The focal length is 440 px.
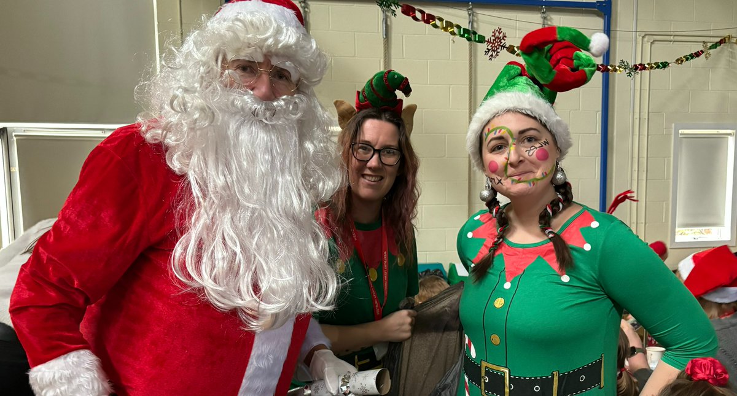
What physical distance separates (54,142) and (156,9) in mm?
1282

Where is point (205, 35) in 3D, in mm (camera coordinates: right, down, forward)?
(-411, -408, 1119)

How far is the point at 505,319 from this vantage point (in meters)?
1.22

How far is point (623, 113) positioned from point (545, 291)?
3.27 meters

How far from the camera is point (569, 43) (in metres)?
1.24

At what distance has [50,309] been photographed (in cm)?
85

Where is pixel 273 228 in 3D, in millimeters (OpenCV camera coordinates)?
(-233, 74, 1091)

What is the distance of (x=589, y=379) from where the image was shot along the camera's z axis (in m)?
1.18

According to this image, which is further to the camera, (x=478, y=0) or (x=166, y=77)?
(x=478, y=0)

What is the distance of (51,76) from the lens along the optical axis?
2.47m

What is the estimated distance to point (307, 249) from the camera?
3.73ft

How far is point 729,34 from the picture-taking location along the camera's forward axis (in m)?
3.87

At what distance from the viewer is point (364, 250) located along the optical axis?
5.32 ft

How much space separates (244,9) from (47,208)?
91.1 inches

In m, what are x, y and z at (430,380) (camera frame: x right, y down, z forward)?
(0.22, 0.66, 1.60)

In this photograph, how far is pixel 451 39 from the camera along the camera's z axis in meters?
3.60

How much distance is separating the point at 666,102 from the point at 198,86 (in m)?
4.14

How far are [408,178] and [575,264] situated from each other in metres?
0.69

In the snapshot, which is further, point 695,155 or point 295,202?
point 695,155

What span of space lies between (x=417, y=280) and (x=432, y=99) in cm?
216

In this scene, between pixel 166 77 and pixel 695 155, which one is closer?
pixel 166 77

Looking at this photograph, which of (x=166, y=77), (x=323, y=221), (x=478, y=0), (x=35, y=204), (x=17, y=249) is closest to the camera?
(x=166, y=77)

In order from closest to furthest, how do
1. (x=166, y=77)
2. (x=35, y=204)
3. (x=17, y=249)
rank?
(x=166, y=77) < (x=17, y=249) < (x=35, y=204)
